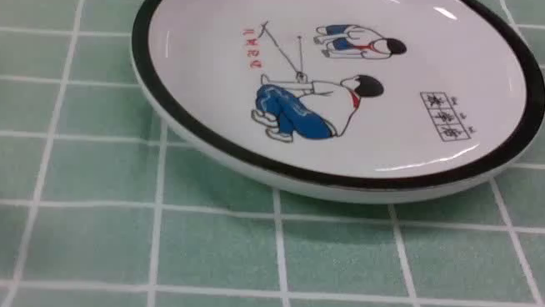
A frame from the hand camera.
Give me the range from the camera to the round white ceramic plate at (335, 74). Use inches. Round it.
15 in
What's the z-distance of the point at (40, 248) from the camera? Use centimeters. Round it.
28 cm
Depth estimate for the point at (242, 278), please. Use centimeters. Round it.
28 cm
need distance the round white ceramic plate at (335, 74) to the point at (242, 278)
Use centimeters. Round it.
13 cm
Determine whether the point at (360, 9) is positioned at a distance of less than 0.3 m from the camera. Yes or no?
no
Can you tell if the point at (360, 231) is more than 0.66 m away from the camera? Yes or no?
no
